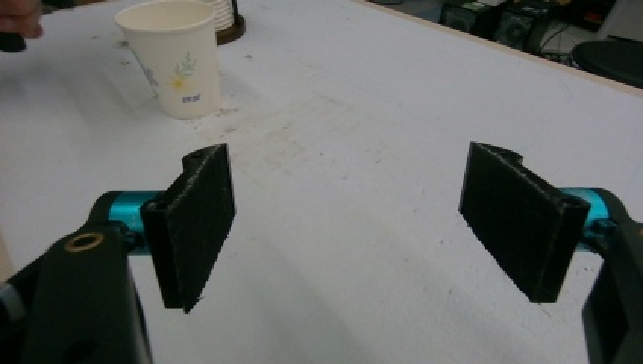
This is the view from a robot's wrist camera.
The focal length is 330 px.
Input: Which of point (x=188, y=196) and the cup near (x=179, y=65) is the camera farther from?
Output: The cup near (x=179, y=65).
Input: Taking depth into account, what's the distance between the cup near (x=179, y=65) and point (x=361, y=84)? Roughly is fine.
Output: 176 mm.
Input: Tell me which of point (x=47, y=125) and point (x=337, y=231) is more distant from the lens.
Output: Point (x=47, y=125).
Input: How far is point (x=41, y=161) from me, looking through this camera? Roughly is fine.
Output: 250 mm.
Input: Which is the more faraway one, point (x=207, y=32) or point (x=361, y=84)?
Output: Point (x=361, y=84).
